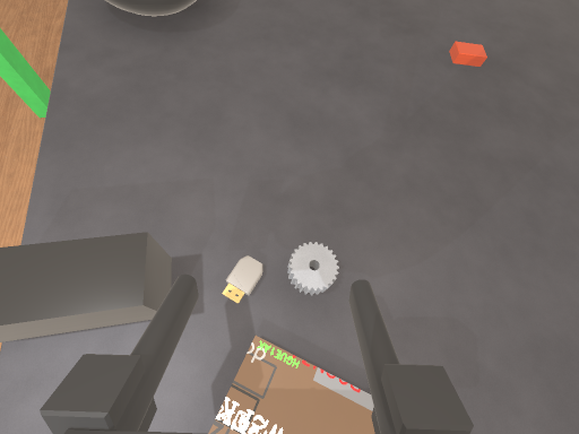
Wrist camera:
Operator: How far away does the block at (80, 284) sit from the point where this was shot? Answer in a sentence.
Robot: The block at (80, 284) appears at a camera distance of 6 inches.
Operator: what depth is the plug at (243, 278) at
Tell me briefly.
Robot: The depth at the plug at (243, 278) is 8 inches.
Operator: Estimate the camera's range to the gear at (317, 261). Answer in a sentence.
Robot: The estimated depth of the gear at (317, 261) from the camera is 8 inches.
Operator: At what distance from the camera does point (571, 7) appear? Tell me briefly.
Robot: The camera sees point (571, 7) at a depth of 19 inches.
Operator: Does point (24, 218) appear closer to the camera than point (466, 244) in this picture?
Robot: no
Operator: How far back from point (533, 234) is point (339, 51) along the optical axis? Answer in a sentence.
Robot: The distance from the camera to point (339, 51) minus the distance to point (533, 234) comes out to 4 inches.
